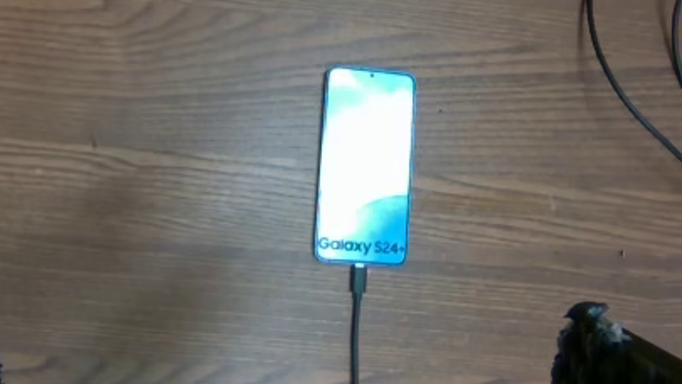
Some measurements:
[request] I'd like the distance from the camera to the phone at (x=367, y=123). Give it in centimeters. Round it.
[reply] 45 centimeters
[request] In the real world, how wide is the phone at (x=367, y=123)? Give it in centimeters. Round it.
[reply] 7 centimeters
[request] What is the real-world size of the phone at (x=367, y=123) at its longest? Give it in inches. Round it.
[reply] 6 inches
